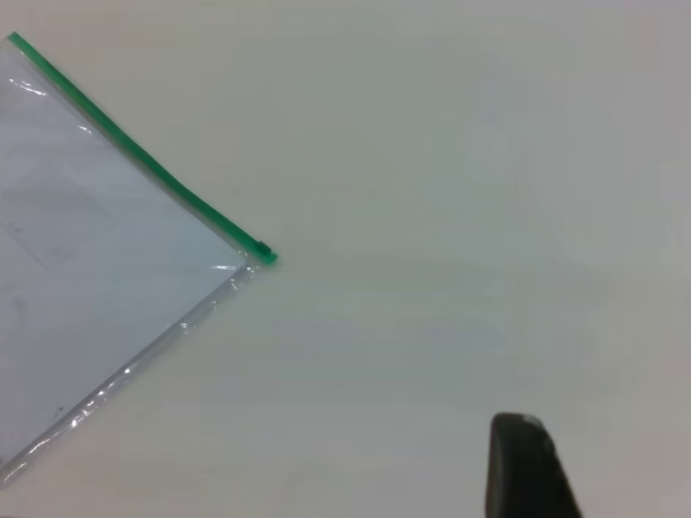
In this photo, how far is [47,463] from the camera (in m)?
0.467

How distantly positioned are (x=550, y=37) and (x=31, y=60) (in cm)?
45.8

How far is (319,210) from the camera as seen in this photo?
56.5 centimetres

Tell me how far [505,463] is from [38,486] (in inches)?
16.91

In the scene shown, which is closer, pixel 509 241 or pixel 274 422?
pixel 274 422

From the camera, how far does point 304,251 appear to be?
1.793 feet

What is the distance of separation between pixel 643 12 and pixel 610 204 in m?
0.224

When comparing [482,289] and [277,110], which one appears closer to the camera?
[482,289]

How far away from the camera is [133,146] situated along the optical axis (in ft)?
1.953

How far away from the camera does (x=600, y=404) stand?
483 mm

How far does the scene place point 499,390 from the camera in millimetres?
489

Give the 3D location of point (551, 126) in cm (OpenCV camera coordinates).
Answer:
(17.0, -10.9, 60.6)

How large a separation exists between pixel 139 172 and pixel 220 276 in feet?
0.392

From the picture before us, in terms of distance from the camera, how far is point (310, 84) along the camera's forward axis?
63.3 centimetres

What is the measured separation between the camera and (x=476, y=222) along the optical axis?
0.559 meters

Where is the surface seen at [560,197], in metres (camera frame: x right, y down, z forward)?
(0.167, -0.048, 0.569)

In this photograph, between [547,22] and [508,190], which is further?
[547,22]
